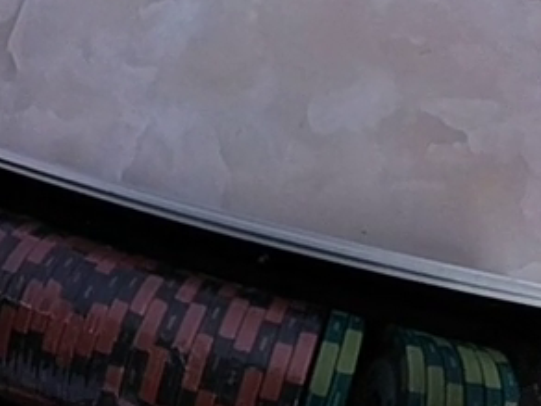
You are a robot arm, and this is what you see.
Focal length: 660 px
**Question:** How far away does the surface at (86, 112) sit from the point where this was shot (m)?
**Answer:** About 0.177 metres from the camera.

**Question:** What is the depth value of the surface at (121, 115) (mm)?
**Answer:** The camera is 175 millimetres from the surface at (121, 115).

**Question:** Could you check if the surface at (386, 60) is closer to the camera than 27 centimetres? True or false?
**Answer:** true

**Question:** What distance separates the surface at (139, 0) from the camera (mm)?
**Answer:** 185 millimetres, roughly.

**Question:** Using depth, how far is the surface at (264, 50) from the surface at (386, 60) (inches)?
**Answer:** Best guess: 1.3 inches.

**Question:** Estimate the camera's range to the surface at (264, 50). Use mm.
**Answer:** Estimated at 177 millimetres.

